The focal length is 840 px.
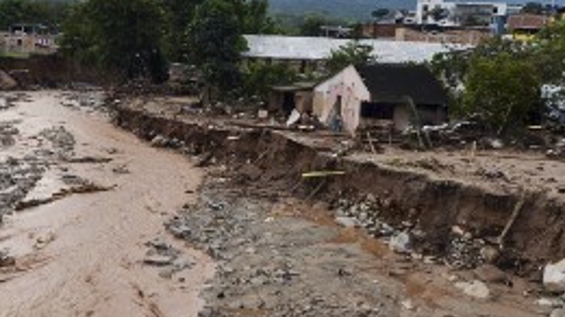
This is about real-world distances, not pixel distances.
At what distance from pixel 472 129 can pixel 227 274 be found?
17.4m

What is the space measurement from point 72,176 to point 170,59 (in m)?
30.4

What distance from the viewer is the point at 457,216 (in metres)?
21.2

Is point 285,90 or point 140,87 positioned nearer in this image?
point 285,90

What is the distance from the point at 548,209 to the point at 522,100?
13725 mm

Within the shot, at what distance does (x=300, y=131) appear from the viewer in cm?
3403

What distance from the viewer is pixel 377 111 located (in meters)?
35.3

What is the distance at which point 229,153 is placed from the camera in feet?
110

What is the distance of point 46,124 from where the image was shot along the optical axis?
4388 centimetres

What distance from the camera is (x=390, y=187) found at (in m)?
23.4

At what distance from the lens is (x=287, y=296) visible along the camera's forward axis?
55.9 feet

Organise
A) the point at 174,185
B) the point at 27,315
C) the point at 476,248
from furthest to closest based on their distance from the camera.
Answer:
the point at 174,185, the point at 476,248, the point at 27,315

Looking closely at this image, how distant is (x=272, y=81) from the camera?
4429 centimetres

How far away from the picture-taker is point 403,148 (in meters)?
29.7

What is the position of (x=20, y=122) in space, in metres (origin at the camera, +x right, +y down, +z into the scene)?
(-14.06, -1.94, 43.99)

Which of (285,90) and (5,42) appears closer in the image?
(285,90)

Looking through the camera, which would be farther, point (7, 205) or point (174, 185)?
point (174, 185)

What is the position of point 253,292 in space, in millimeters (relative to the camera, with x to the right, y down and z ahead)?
(-623, 2746, 17390)

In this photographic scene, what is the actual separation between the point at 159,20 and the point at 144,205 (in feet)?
105

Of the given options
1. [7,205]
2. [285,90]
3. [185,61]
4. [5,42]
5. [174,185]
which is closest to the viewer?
[7,205]

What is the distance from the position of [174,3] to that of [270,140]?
117 ft

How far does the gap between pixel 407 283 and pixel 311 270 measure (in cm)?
203

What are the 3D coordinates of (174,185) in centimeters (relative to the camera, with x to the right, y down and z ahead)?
(-383, 96, 2970)
